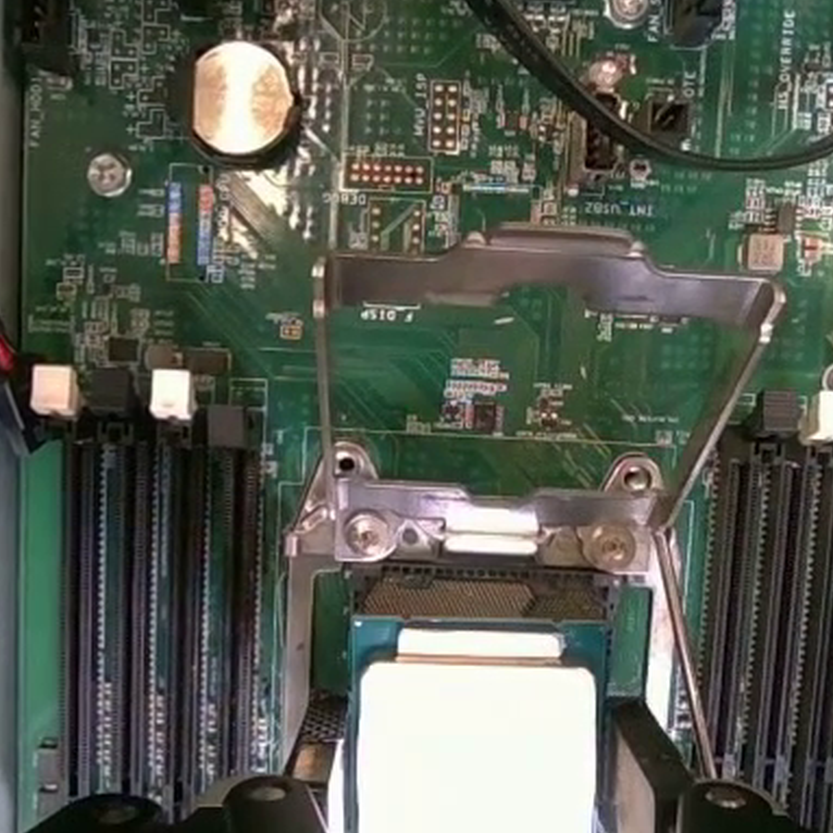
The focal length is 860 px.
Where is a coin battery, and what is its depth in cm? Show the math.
Pixel: (244, 98)
Opposite edges: (245, 40), (245, 166)
Span in the image = 166 − 40 = 126 px
True span ≈ 2.2 cm
Depth = focal length × true span ÷ span in the image = 860 × 2.2 ÷ 126 = 15.0 cm
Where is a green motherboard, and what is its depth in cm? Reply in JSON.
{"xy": [429, 196], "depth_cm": 16.0}
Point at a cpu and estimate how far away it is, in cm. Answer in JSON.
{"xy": [477, 773], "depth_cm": 13.9}
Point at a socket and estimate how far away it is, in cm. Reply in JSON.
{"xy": [459, 588], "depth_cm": 15.8}
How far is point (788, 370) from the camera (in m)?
0.164
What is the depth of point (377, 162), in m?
0.160
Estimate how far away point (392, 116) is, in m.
0.159
